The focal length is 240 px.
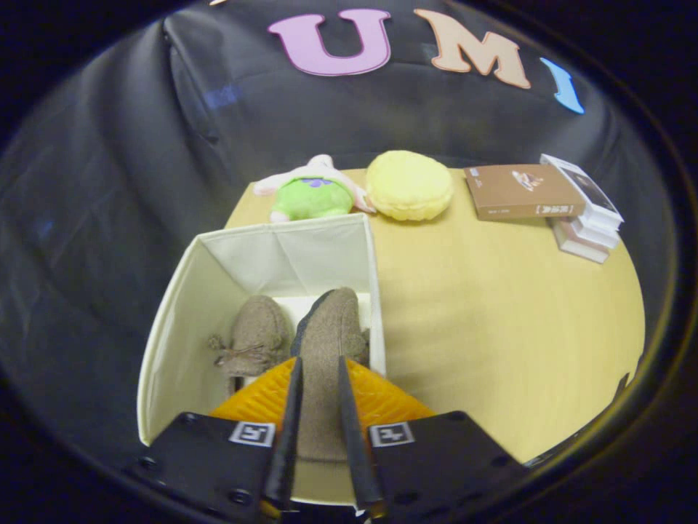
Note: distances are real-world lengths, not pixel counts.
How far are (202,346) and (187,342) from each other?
0.074ft

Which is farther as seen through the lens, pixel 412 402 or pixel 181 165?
pixel 181 165

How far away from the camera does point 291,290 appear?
31.2 cm

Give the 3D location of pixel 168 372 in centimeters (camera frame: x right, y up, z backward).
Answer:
(-16.4, -11.6, -15.0)

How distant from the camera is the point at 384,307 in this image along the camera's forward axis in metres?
0.34

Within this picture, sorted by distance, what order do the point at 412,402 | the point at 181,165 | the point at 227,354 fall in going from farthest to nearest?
the point at 181,165 > the point at 227,354 > the point at 412,402

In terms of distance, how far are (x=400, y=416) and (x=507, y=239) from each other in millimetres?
436

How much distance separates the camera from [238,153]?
2.027 ft

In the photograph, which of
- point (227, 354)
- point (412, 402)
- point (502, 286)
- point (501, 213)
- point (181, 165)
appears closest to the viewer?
point (412, 402)

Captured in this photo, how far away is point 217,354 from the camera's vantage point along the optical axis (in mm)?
228

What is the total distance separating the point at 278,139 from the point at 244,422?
2.437 feet

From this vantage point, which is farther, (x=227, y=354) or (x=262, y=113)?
(x=262, y=113)

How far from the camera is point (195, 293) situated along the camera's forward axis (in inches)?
8.51

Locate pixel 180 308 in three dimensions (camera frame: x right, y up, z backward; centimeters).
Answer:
(-16.7, -5.2, -19.2)

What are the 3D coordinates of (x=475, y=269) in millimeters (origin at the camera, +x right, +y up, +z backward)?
(212, -12, -359)

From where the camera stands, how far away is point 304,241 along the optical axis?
244 mm

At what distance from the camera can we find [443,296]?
1.119 feet

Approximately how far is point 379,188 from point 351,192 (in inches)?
2.11

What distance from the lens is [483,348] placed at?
0.28 meters

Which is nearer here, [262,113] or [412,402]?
[412,402]

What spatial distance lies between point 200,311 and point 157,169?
0.55 metres

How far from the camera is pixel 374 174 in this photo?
0.41 metres

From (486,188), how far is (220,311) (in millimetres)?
541
